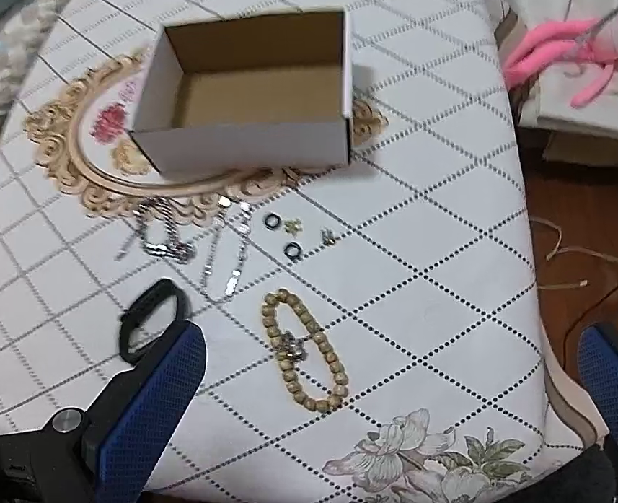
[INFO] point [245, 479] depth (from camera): 30.2 cm
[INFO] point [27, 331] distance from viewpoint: 35.5 cm
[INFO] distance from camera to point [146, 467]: 8.4 cm
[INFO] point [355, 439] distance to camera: 30.3 cm
